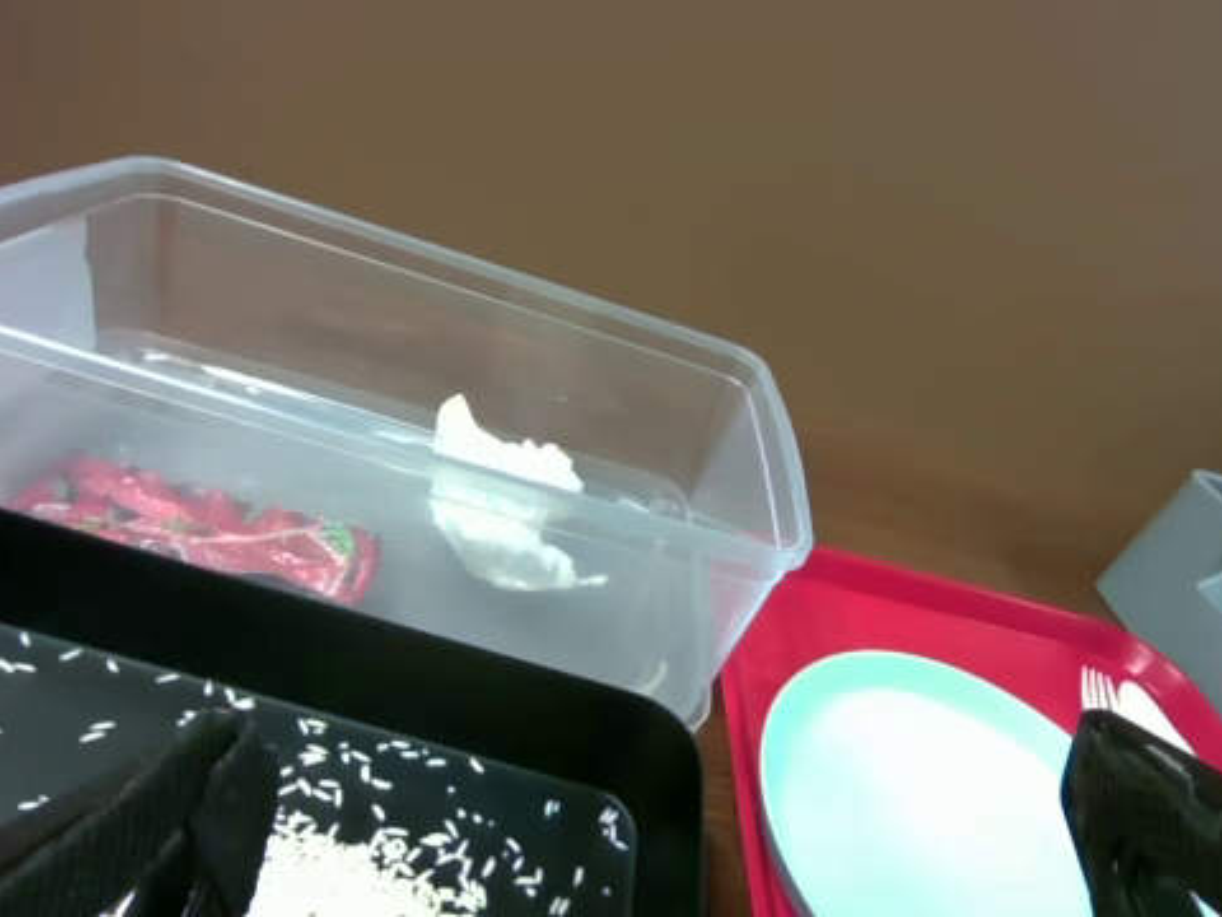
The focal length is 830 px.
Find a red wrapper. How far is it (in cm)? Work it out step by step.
Location: (105, 497)
Edges: (40, 482), (374, 572)
Apparent size = √((374 − 40)² + (572 − 482)²) = 346 px
Real size ≈ 12.7 cm
Distance from the camera = focal length × real size ÷ apparent size = 830 × 12.7 ÷ 346 = 30.5 cm
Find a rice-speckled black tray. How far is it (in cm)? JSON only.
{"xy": [49, 640], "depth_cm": 27.1}
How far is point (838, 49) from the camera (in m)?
0.520
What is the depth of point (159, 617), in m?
0.271
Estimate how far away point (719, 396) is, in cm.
43.3
